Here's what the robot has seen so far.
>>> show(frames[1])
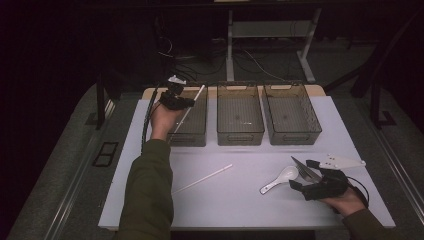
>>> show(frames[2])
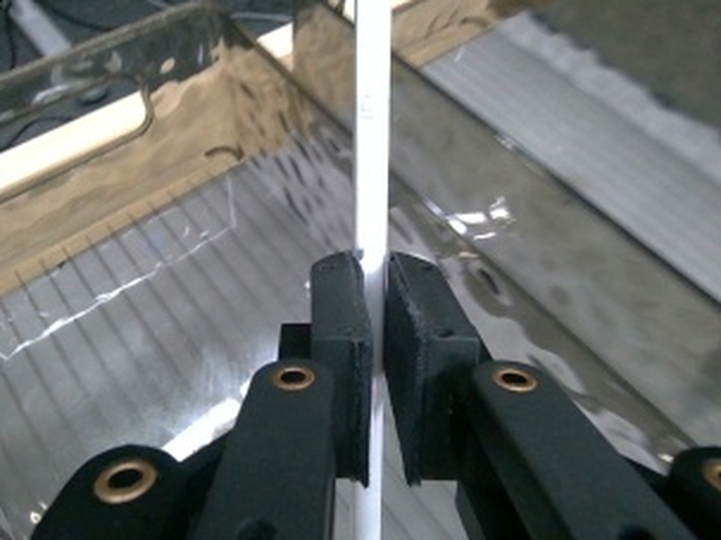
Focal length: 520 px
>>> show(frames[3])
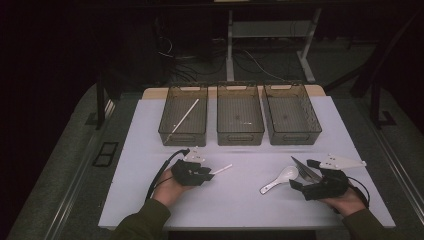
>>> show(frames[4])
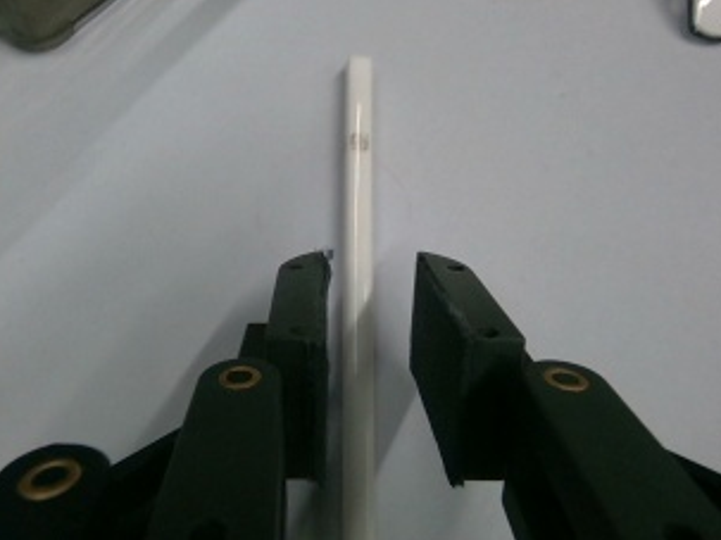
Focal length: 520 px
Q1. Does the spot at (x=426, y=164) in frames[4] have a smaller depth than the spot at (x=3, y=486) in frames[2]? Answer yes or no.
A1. yes

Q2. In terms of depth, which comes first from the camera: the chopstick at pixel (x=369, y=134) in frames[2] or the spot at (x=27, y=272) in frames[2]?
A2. the chopstick at pixel (x=369, y=134) in frames[2]

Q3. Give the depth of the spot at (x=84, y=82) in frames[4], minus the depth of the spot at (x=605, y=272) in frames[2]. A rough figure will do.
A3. -3 centimeters

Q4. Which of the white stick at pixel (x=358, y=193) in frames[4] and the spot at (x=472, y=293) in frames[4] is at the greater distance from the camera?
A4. the white stick at pixel (x=358, y=193) in frames[4]

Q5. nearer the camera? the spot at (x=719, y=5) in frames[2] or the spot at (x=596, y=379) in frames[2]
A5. the spot at (x=596, y=379) in frames[2]

